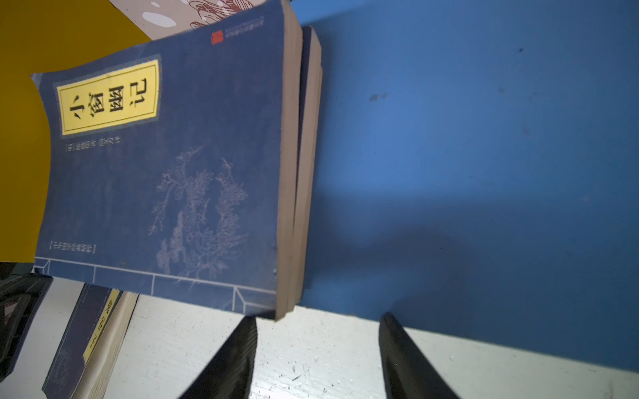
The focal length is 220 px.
Would someone who claims the cover at [160, 220] lies left of the image centre be mistaken?
Answer:
no
If the camera were level and pointing due north, would the blue board at [473, 229] be toward the west or east?
Answer:
east
Suppose you trimmed away the right half of the picture. Would most of the blue board at [473, 229] remain?
Answer:
no
